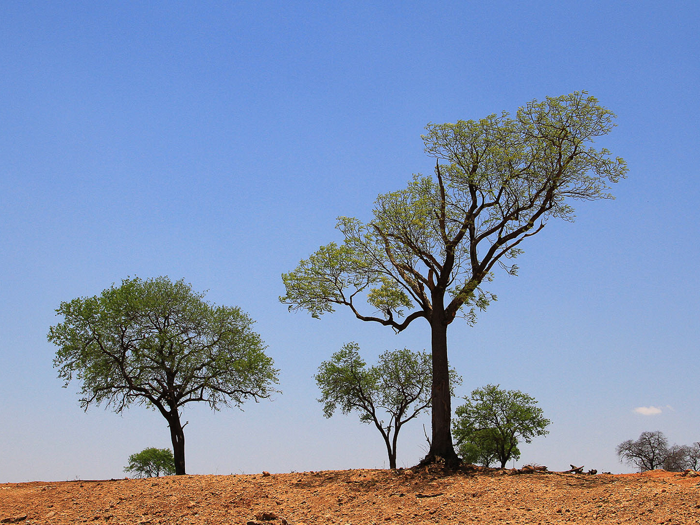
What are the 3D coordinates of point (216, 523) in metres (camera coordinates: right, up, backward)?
(-3.50, -6.85, -15.42)

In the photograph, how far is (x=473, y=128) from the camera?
20865 millimetres

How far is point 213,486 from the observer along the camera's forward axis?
61.3 feet

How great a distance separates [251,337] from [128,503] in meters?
12.0

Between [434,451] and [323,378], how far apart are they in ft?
48.0

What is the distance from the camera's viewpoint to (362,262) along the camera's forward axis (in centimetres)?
2125

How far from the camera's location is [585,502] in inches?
562

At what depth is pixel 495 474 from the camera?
18.0 m

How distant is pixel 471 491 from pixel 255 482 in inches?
281

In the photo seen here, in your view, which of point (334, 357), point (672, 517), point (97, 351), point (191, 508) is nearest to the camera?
point (672, 517)

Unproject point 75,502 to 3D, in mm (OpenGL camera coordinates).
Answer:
(-8487, -7429, -18224)

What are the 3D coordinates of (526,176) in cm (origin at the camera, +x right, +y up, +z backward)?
(623, 304, -2050)

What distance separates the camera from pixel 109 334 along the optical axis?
2690cm

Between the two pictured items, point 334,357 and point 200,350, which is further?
point 334,357

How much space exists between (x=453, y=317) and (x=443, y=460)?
188 inches

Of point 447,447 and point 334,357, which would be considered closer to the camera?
point 447,447

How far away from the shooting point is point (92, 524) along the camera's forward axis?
16142mm

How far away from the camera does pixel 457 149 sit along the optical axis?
2123cm

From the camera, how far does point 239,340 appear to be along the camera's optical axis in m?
28.7

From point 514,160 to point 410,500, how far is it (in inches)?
461

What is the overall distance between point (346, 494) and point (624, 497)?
7.46m

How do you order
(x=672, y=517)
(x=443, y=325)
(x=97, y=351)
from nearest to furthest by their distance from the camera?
(x=672, y=517) < (x=443, y=325) < (x=97, y=351)

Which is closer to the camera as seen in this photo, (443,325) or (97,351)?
(443,325)
